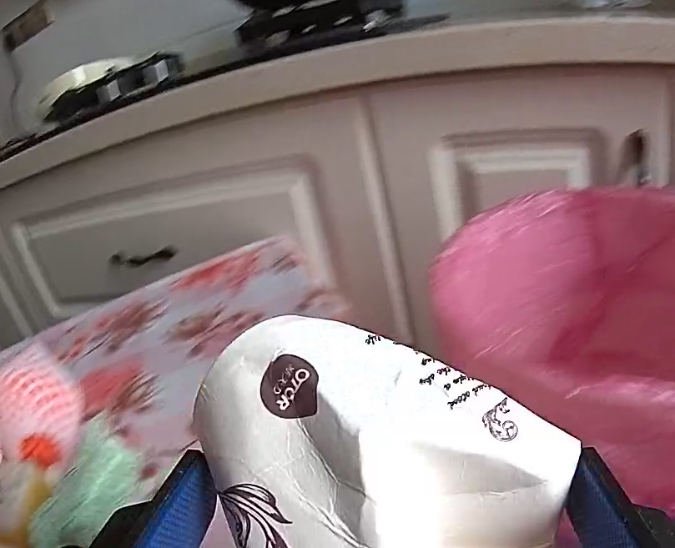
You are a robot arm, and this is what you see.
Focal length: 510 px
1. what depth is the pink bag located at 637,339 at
roughly 374 mm
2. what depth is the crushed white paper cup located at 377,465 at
roughly 88 mm
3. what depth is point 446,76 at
roughly 444 mm
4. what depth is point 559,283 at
roughly 385 mm
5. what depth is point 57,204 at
roughly 717 mm
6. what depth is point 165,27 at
roughly 1105 mm
